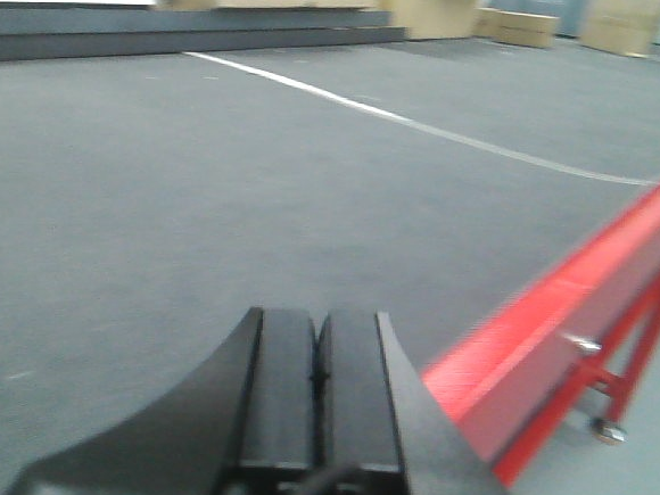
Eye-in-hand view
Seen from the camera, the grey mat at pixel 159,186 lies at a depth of 525 millimeters.
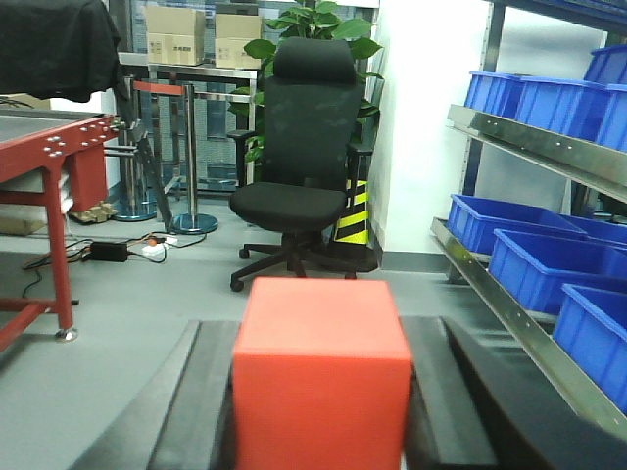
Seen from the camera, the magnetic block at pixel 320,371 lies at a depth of 83 millimeters.
